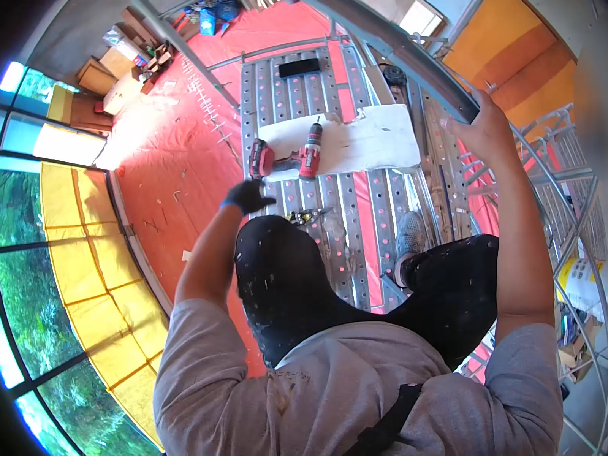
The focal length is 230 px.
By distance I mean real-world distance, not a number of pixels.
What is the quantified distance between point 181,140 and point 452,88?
358.4cm

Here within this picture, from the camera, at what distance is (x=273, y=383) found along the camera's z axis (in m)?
0.212

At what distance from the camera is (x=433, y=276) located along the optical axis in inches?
16.40

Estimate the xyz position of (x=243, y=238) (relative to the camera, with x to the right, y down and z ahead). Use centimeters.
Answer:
(-9.9, 1.7, 37.5)

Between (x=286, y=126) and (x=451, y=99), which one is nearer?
(x=451, y=99)

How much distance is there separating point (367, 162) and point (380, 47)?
0.489 m

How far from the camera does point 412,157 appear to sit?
2.235 feet

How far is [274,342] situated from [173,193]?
3.399 metres

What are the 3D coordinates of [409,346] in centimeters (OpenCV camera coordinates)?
(14.7, 17.2, 27.9)

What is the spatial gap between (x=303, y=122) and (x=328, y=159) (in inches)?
6.31

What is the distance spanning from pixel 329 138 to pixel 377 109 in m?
0.198

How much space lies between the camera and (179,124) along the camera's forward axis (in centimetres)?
299.2

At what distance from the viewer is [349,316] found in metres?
0.420

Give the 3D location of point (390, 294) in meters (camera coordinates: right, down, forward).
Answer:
(0.296, 0.234, 0.749)

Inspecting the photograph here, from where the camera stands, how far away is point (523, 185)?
0.650 ft

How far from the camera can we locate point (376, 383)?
8.11 inches

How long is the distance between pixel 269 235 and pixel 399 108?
2.117ft

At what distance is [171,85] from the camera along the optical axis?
293.0 cm

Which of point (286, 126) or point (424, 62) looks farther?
point (286, 126)

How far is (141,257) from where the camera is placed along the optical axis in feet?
9.980
